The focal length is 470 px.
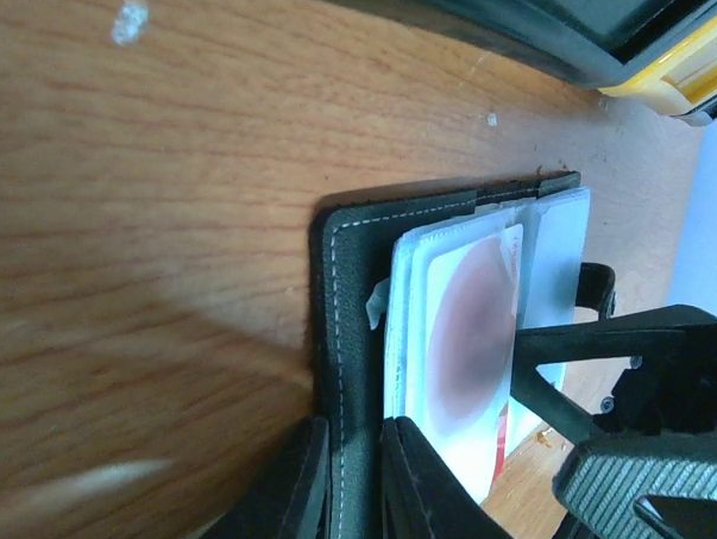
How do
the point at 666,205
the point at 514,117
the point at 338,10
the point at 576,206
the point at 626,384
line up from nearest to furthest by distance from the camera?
1. the point at 338,10
2. the point at 514,117
3. the point at 626,384
4. the point at 576,206
5. the point at 666,205

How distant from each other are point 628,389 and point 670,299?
58.1 cm

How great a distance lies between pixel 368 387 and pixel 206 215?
53 millimetres

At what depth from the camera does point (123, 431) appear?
64 millimetres

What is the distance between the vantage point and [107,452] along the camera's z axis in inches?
2.47

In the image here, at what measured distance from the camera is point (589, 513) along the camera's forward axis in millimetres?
102

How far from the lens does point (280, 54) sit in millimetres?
74

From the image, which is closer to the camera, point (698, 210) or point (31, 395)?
point (31, 395)

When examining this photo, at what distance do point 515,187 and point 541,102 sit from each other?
0.035 meters

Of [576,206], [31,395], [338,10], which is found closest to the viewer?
[31,395]

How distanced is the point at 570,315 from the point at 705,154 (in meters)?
0.559

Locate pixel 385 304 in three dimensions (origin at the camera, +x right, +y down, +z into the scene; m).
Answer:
(0.006, 0.008, 0.101)

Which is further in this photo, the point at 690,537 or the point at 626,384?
the point at 626,384

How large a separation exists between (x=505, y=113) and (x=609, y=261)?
0.199m

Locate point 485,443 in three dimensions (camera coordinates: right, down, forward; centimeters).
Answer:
(4.0, 5.4, 14.6)

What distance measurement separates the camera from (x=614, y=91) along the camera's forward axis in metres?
0.121

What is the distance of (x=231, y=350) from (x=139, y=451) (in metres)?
0.020

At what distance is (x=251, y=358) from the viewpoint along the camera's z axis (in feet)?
0.264

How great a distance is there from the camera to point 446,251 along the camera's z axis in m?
0.107

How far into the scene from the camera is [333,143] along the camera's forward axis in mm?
87

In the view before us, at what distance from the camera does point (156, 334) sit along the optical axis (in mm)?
66

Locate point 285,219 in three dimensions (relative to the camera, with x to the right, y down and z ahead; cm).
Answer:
(-1.3, -0.9, 8.1)

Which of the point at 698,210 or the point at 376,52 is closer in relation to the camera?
the point at 376,52
